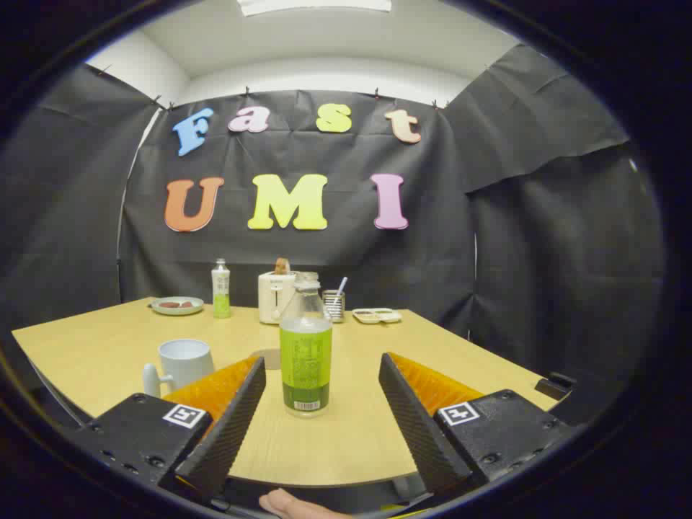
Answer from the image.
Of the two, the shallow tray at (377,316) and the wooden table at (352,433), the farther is the shallow tray.
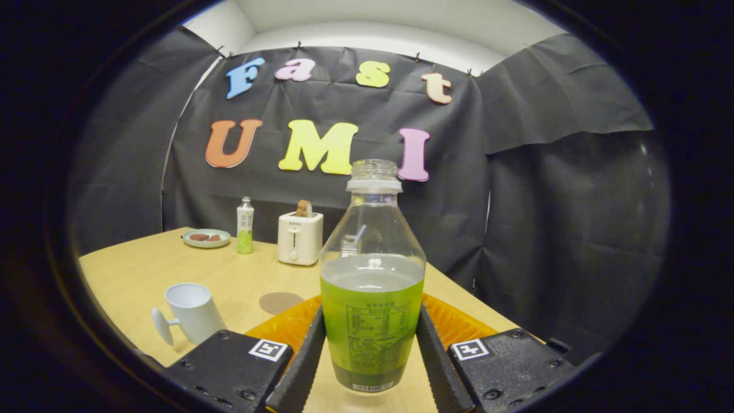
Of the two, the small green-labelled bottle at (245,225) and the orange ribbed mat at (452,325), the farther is the small green-labelled bottle.
